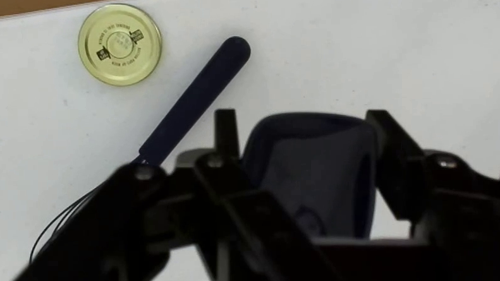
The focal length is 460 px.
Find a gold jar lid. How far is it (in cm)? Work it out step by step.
Position in the image: (120, 35)
Edges: (78, 44), (161, 44)
Size in pixels = 161 - 78 = 83 px
Actual size ≈ 6.6 cm
Depth = focal length · actual size / size in pixels = 460 · 6.6 / 83 = 36.6 cm
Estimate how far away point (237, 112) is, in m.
0.397
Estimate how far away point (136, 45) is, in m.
0.375
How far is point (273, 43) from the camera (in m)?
0.387
